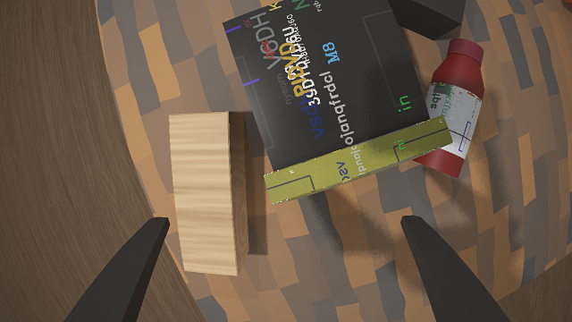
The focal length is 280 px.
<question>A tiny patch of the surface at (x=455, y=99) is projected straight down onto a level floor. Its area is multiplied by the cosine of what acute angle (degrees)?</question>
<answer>26</answer>
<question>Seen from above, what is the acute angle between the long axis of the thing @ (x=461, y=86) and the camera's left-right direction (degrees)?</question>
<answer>72</answer>
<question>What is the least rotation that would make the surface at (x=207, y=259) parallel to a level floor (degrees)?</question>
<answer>0</answer>
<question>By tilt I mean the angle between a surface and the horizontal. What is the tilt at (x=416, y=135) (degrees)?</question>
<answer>16</answer>
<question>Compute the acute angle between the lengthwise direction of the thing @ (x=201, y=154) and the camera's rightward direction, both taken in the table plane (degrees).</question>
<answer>89</answer>
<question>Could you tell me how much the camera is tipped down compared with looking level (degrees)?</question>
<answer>81</answer>
